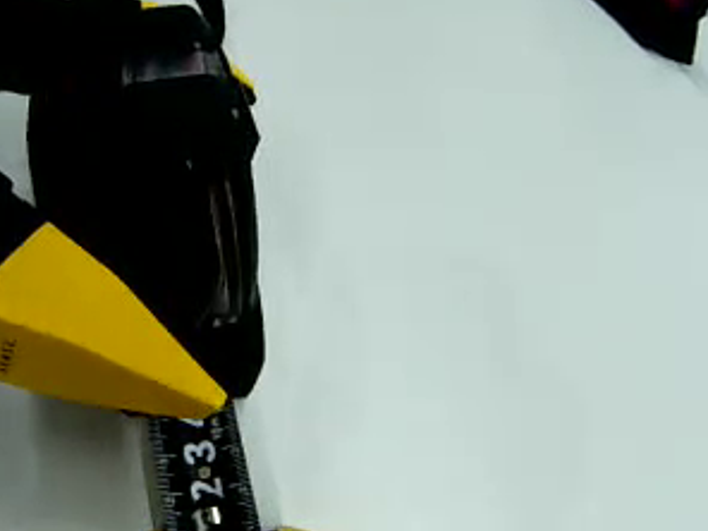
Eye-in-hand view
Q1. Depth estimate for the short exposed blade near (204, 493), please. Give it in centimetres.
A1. 10.1

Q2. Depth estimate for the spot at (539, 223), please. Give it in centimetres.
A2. 20.0

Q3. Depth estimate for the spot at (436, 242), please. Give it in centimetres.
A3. 18.5

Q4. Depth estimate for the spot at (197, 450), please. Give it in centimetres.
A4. 10.7

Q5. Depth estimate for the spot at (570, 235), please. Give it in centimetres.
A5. 20.1

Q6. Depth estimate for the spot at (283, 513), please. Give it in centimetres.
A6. 12.8

